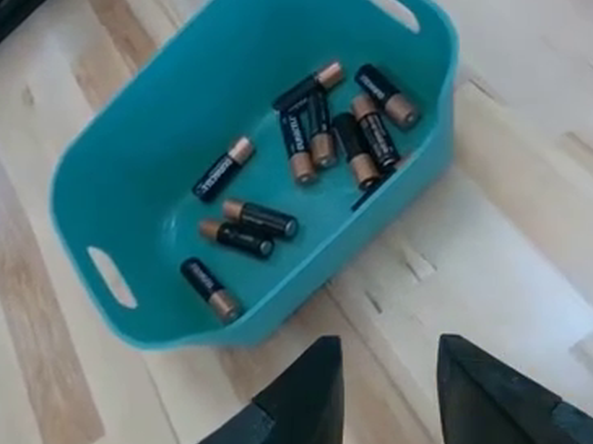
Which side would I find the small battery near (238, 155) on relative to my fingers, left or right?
Left
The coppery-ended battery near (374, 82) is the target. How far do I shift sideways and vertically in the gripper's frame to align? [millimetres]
9 mm to the right and 53 mm up
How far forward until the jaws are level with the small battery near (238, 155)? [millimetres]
240 mm
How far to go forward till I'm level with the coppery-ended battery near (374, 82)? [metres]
0.23 m
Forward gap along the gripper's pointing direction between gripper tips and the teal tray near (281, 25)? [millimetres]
242 mm
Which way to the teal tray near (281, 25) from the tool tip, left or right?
Left
